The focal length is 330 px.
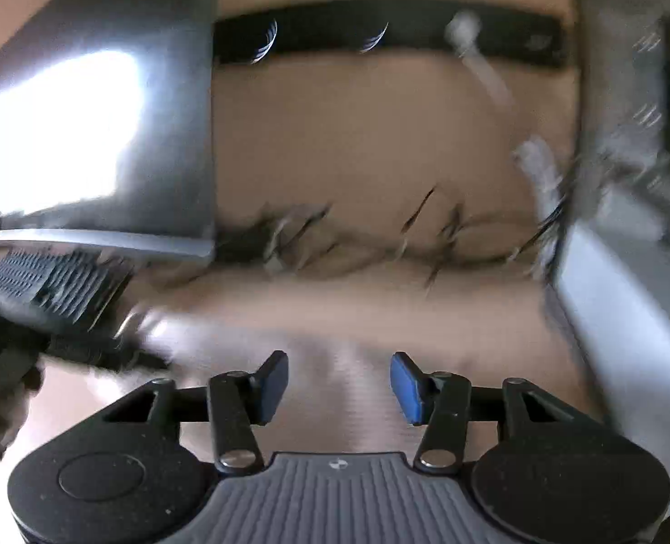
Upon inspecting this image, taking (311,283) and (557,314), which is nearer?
(557,314)

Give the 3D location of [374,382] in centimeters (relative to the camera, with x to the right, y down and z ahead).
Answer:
(3.5, 9.7, 29.0)

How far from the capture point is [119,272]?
1.290 feet

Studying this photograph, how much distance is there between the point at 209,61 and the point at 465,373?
366 millimetres

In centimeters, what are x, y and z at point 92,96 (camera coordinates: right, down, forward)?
(-26.6, -19.5, 26.7)

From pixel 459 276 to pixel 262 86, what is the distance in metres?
0.377

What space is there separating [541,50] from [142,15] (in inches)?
17.62

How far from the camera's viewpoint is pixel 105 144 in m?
0.289

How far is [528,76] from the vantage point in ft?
1.067

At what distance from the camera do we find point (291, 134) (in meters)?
0.436

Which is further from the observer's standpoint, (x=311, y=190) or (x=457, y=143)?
(x=311, y=190)

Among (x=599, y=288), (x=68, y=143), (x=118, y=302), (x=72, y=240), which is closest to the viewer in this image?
(x=599, y=288)

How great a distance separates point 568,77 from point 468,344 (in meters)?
0.366

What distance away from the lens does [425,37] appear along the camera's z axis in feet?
1.089

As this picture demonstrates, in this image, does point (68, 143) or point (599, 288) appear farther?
point (68, 143)

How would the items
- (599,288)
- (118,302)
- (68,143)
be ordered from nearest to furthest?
(599,288), (68,143), (118,302)

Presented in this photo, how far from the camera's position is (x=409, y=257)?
1.476 feet

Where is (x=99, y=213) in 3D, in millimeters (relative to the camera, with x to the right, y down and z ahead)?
(-280, -71, 331)

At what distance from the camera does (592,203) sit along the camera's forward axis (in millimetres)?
306

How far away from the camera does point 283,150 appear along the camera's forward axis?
17.65 inches

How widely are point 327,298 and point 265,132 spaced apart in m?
0.246

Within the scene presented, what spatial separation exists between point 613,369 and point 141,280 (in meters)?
0.590

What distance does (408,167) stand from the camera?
16.37 inches
